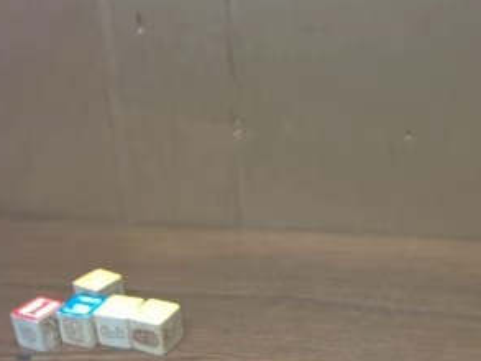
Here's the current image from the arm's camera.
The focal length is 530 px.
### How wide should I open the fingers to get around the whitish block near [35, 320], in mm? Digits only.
33

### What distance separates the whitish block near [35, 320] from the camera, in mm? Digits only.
411

